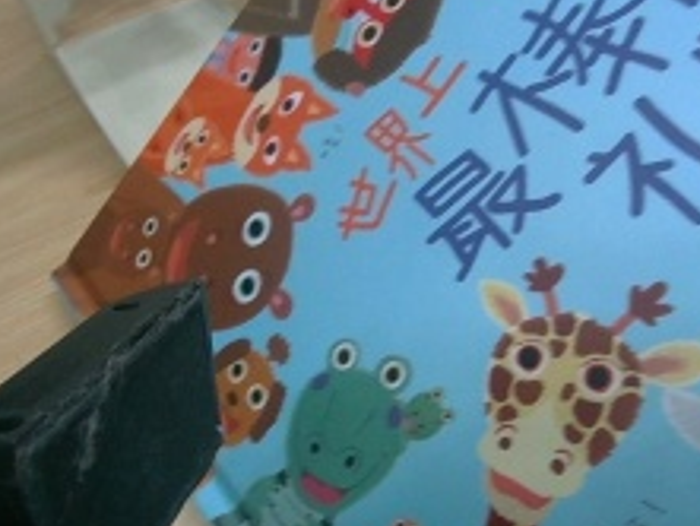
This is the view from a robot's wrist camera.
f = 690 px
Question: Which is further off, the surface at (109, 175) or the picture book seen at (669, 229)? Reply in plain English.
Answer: That's the surface at (109, 175).

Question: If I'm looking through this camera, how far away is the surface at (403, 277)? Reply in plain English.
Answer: Depth: 16.9 centimetres.

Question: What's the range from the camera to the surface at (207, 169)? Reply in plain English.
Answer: 22.2 centimetres.

